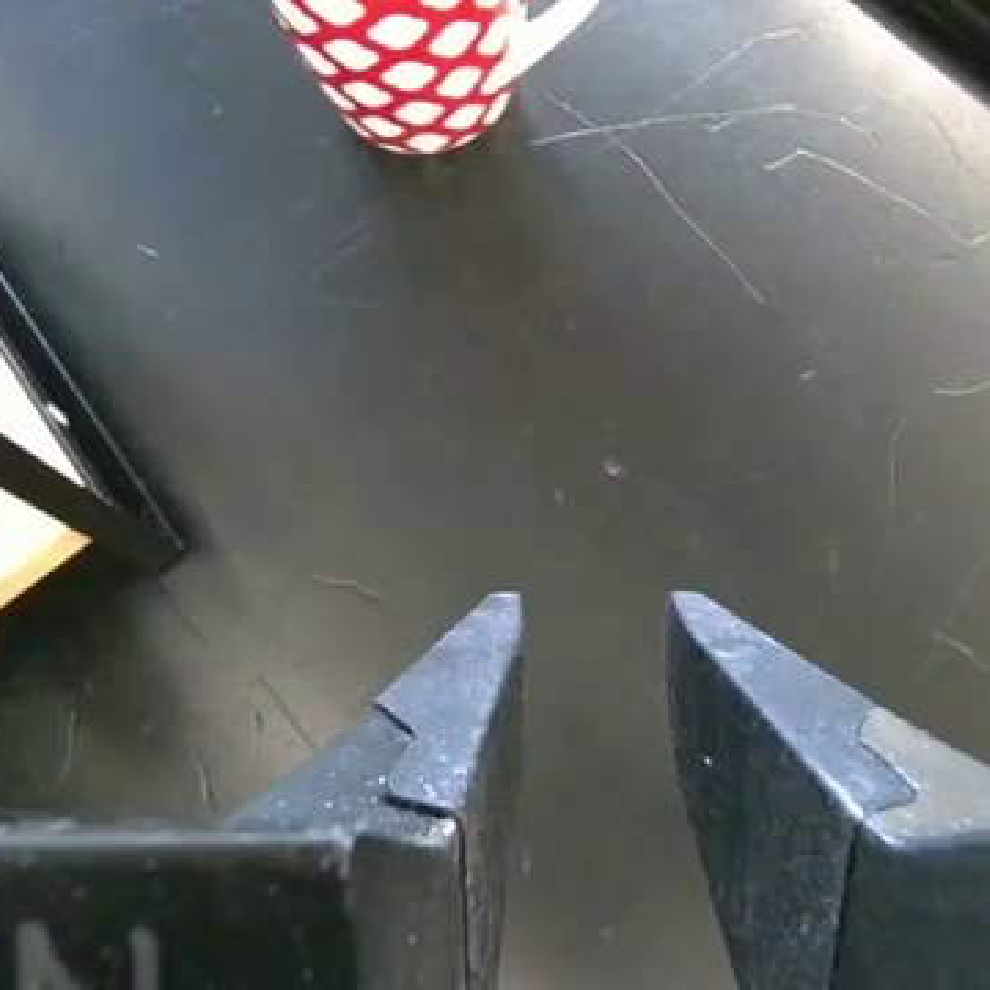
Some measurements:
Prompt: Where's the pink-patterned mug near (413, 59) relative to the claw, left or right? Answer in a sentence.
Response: In the photo, the pink-patterned mug near (413, 59) is found to the left of the gripper.

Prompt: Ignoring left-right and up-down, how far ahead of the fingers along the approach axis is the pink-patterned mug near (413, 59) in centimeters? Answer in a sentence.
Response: The remaining forward travel before the fingers are even with the pink-patterned mug near (413, 59) is 19 centimetres.

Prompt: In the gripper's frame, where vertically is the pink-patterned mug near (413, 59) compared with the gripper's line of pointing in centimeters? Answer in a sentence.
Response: In the wrist view, the vertical jog that puts the tool tip in line with the pink-patterned mug near (413, 59) is 8 centimetres up.

